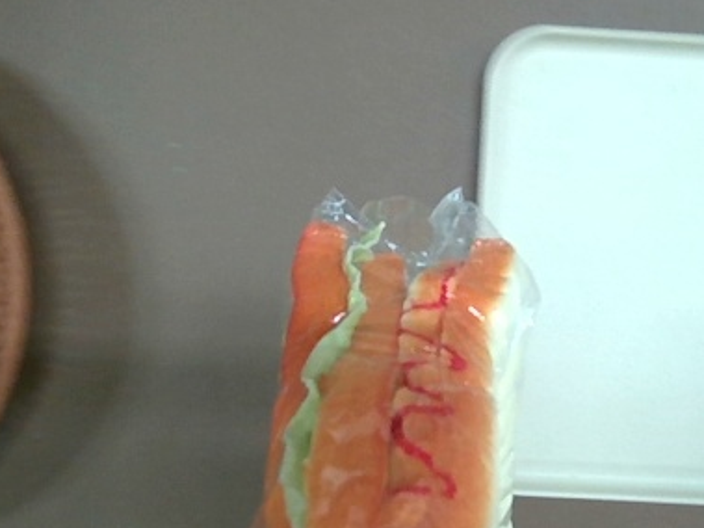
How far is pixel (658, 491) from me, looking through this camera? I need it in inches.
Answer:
15.7 inches
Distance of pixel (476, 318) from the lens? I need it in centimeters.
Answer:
14.3 centimeters
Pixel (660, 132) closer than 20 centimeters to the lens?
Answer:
no
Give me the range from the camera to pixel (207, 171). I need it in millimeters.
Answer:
429 millimeters
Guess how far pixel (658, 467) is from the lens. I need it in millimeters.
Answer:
399 millimeters
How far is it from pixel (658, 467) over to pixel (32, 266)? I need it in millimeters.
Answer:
383 millimeters
